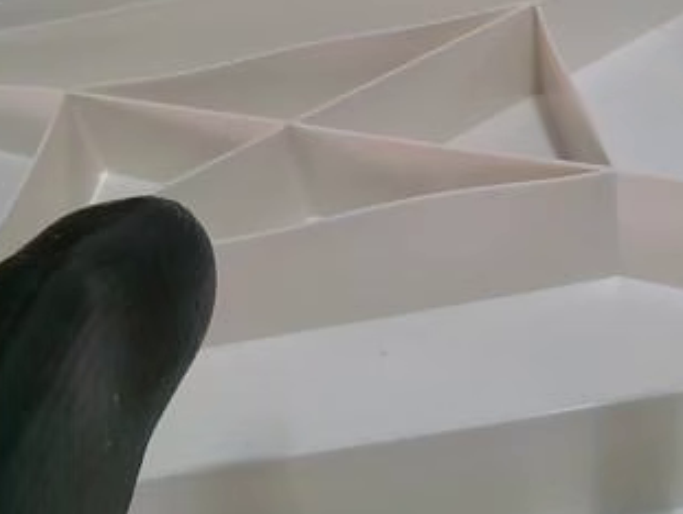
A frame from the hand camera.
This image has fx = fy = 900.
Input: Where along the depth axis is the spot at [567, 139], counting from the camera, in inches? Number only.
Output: 10.0
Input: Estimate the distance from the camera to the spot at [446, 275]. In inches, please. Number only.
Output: 8.5
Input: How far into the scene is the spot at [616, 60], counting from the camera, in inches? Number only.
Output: 11.5
